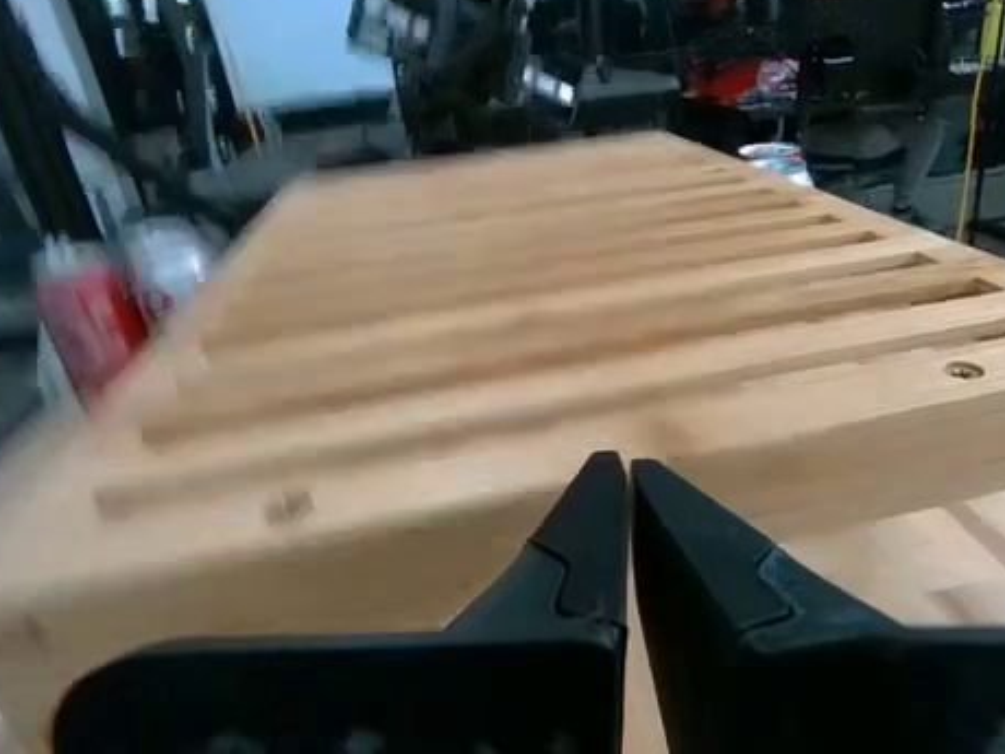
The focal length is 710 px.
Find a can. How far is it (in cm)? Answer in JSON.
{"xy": [88, 309], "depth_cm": 50.7}
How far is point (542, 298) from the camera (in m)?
0.218
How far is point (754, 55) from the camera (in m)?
2.708
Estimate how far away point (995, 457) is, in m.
0.150
